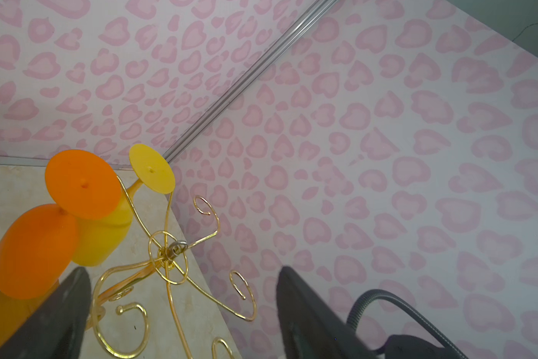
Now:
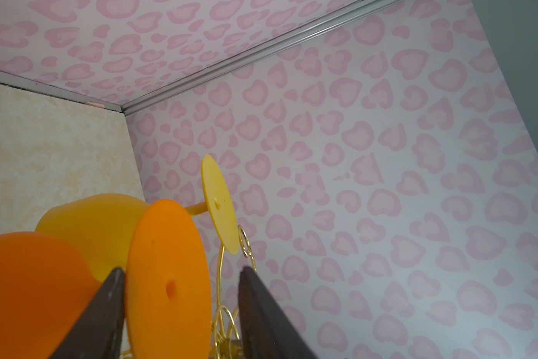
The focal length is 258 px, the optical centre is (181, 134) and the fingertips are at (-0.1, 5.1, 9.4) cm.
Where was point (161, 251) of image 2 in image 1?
[74, 168]
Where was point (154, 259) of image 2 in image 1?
[68, 169]
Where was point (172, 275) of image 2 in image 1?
[85, 180]
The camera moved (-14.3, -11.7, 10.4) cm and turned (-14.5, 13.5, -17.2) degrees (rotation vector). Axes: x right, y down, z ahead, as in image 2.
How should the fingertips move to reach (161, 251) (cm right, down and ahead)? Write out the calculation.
Same point in image 1: (74, 168)
Lens distortion: small
Corrected for the turn = (74, 168) rotated by (14.5, -13.5, 17.2) degrees = (-4, 54)
Shift in y = 54 − 251 = -197 px
Pixels from centre = 54 − 134 = -80 px
Depth = (focal length × move down − pixels from centre × move ahead) / shift = (258 × (-11.7) − (-80) × 10.4) / (-197) = (-3018.6 − (-832)) / (-197) = -2186.6 / (-197) = 11.1 cm
Right of the camera ≈ -0.8 cm
Down from the camera ≈ 4.7 cm
Offset = (right, down, depth) − fingertips = (-0.8, 4.7, 11.1) − (-0.1, 5.1, 9.4) = (-0.7, -0.4, 1.7) cm
Between the fingers? no
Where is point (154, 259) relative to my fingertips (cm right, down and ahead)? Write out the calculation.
Same point in image 1: (68, 169)
Lens distortion: small
Corrected for the turn = (68, 169) rotated by (14.5, -13.5, 17.2) degrees = (-12, 53)
Shift in y = 53 − 259 = -206 px
Pixels from centre = 53 − 134 = -81 px
Depth = (focal length × move down − pixels from centre × move ahead) / shift = (258 × (-11.7) − (-81) × 10.4) / (-206) = (-3018.6 − (-842.4)) / (-206) = -2176.2 / (-206) = 10.6 cm
Right of the camera ≈ -1.1 cm
Down from the camera ≈ 4.8 cm
Offset = (right, down, depth) − fingertips = (-1.1, 4.8, 10.6) − (-0.1, 5.1, 9.4) = (-1.0, -0.3, 1.2) cm
Between the fingers? maybe
